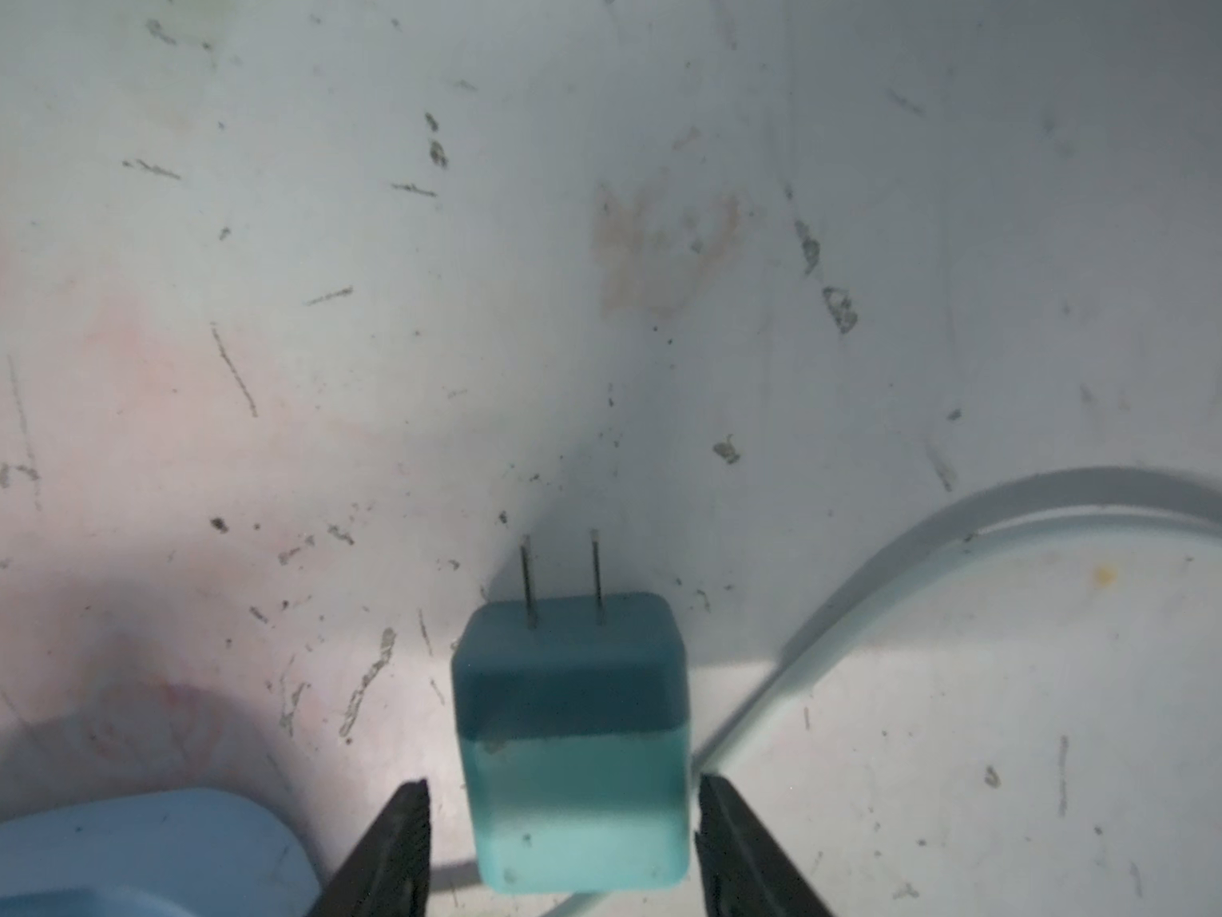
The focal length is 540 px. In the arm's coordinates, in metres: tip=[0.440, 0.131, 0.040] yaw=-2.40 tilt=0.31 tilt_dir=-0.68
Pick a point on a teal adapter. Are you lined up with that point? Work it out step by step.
Teal adapter: at (572, 747)
Where the gripper would land: (554, 800)
Error right in the image ≈ 0.002 m
Error up in the image ≈ 0.010 m
Image right, in the arm's axes = (cos(yaw), sin(yaw)) = (cos(-2.40), sin(-2.40)) = (-0.737, -0.675)
Image up, in the arm's axes = (-sin(yaw), cos(yaw)) = (0.675, -0.737)
Move = error right × image right + error up × image up = 0.002 × (-0.737, -0.675) + 0.010 × (0.675, -0.737) = (0.005, -0.009) m
Goal = tip + move = (0.440, 0.131) + (0.005, -0.009) = (0.445, 0.122) m
Distance to move = √(0.005² + (-0.009)²) = 0.010 m
Lined up (within 0.02 m)? 0.010 < 0.02, so yes
